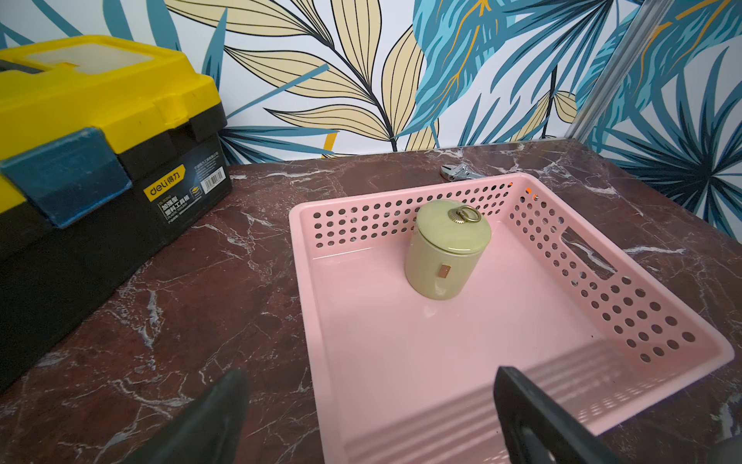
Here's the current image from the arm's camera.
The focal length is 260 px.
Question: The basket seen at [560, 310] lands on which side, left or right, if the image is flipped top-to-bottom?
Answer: right

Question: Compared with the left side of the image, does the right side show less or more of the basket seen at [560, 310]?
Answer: more

